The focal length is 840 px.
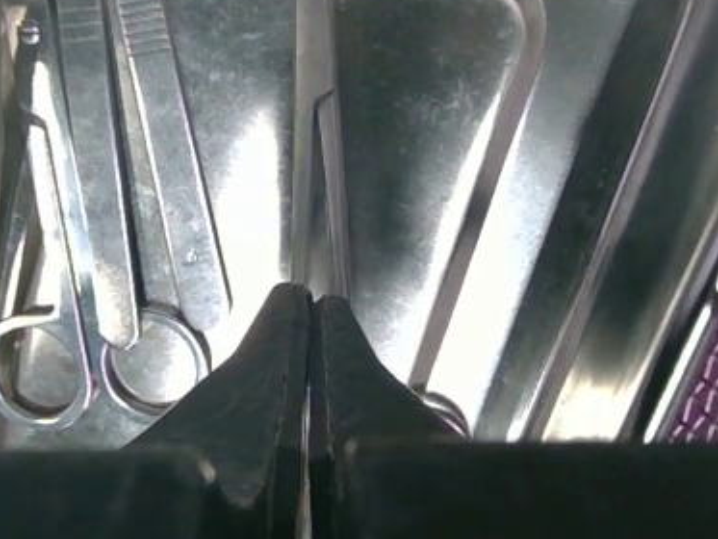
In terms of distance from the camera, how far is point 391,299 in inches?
7.21

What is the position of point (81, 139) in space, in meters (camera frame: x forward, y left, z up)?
(0.171, 0.058, 0.027)

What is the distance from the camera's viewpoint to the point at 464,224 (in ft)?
0.581

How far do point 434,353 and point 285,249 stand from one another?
1.60 inches

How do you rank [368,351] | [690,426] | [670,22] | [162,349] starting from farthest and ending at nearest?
[162,349], [670,22], [690,426], [368,351]

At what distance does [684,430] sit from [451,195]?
65 mm

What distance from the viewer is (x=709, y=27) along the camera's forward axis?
0.158m

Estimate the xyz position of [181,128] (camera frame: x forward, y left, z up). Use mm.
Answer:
(170, 37, 29)

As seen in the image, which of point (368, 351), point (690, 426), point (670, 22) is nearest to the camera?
point (368, 351)

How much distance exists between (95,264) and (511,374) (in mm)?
95

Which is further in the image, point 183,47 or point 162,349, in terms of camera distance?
point 162,349

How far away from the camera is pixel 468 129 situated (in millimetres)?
170

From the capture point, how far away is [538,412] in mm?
190

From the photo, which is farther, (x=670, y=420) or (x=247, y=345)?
(x=670, y=420)

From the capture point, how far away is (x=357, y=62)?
0.544 ft

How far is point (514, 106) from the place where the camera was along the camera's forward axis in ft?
0.553

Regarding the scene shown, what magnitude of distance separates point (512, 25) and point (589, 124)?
2.6 cm

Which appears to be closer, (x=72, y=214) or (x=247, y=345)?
(x=247, y=345)

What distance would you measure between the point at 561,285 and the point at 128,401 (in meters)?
0.100

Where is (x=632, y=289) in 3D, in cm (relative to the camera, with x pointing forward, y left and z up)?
(17.2, -5.5, -0.4)

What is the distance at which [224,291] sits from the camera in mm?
181

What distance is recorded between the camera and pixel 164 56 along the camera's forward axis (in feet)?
0.541

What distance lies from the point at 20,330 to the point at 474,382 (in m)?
0.104
